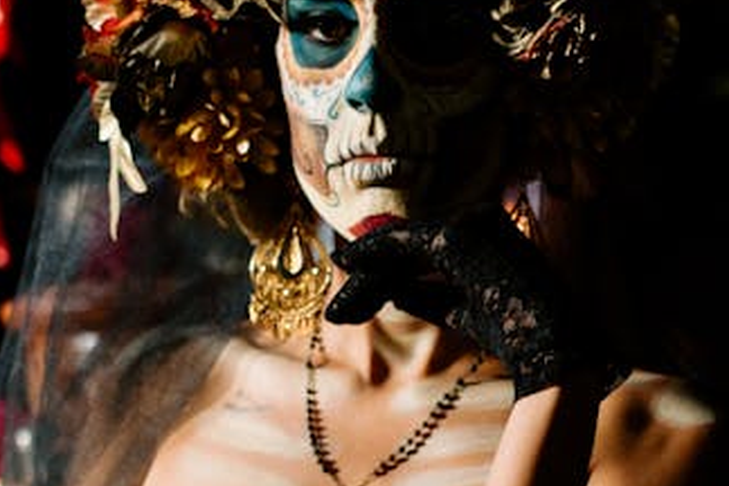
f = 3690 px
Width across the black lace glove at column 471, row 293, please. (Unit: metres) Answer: 0.08 meters
